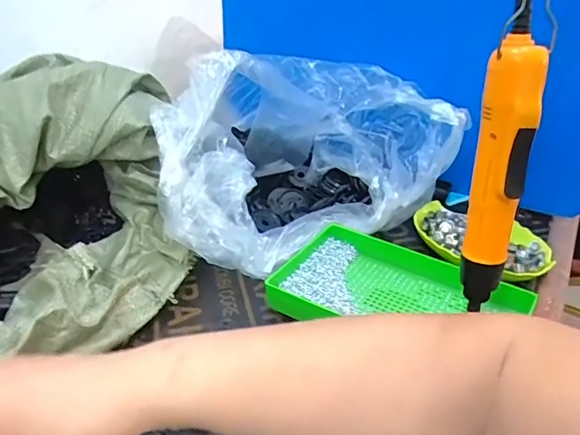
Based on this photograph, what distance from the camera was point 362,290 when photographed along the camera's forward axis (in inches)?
21.50

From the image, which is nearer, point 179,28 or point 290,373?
point 290,373

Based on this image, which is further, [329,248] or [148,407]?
[329,248]

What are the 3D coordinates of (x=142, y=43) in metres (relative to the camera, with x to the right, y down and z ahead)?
(-0.304, -0.360, 1.020)

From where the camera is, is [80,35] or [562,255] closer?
[562,255]

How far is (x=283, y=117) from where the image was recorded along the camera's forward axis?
715 mm

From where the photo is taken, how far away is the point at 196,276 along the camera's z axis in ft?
1.900

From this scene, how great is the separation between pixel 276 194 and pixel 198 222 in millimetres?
191

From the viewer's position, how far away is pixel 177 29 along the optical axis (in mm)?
907

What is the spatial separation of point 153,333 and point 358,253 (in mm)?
252

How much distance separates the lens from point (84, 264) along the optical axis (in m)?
0.495

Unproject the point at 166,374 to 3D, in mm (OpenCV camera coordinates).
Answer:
(-72, 92, 288)

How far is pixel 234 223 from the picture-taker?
54.9 cm

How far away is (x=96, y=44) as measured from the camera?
99.6 centimetres

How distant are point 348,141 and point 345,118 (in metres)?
0.058

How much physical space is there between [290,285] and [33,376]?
0.993 feet

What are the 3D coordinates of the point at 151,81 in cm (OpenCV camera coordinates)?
(-17.2, -16.9, 61.4)

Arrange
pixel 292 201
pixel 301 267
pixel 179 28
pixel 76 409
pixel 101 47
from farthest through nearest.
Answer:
pixel 101 47 > pixel 179 28 > pixel 292 201 > pixel 301 267 > pixel 76 409

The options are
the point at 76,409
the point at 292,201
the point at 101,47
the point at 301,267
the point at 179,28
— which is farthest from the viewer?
the point at 101,47

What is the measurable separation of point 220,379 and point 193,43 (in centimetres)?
77.1

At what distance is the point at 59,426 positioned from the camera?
27.1cm

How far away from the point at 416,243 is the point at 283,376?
0.403m

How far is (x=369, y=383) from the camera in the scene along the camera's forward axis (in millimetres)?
291
